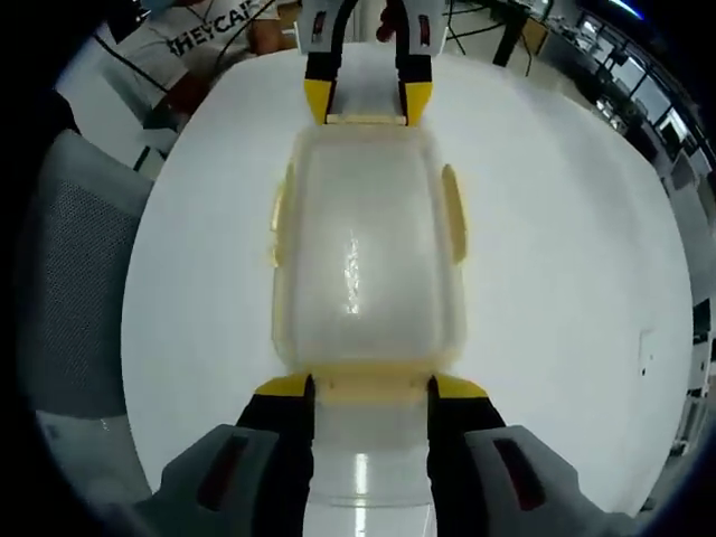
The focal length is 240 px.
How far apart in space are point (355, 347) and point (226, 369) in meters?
0.09

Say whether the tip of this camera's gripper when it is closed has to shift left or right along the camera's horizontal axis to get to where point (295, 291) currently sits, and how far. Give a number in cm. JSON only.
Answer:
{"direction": "left", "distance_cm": 5.3}

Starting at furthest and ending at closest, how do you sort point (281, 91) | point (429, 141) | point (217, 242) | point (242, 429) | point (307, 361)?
point (281, 91) > point (429, 141) > point (217, 242) > point (307, 361) > point (242, 429)

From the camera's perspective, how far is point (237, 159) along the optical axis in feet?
0.56

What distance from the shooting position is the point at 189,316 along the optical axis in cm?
13.5

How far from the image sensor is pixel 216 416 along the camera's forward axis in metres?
0.12

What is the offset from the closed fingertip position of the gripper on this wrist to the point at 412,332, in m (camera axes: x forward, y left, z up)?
(0.004, -0.015, 0.021)

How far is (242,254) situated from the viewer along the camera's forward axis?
14.7cm

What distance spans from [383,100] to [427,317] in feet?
0.68

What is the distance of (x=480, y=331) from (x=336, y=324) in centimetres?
9.0

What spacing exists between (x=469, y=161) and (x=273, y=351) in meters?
0.20

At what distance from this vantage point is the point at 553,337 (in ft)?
0.44

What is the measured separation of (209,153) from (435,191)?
213 millimetres

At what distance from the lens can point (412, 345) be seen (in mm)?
130

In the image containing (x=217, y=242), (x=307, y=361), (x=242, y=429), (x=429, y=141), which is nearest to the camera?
(x=242, y=429)

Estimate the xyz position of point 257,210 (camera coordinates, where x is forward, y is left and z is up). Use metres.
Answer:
(0.156, 0.079, 0.045)

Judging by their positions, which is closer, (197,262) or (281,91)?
(197,262)

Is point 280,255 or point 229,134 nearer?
point 280,255

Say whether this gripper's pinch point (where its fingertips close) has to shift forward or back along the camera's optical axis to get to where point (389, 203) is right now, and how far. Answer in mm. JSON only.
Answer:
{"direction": "forward", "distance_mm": 26}

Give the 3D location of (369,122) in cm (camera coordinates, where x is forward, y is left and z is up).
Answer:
(16.2, -0.3, 12.0)

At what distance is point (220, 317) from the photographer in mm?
136

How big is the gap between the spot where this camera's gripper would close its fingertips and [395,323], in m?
0.03

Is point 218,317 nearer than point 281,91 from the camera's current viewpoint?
Yes

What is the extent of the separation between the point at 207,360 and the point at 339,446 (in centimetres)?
10.4

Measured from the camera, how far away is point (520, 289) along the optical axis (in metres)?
0.14

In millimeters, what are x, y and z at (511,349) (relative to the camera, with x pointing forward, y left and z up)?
(132, -98, -52)

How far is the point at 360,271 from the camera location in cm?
14.1
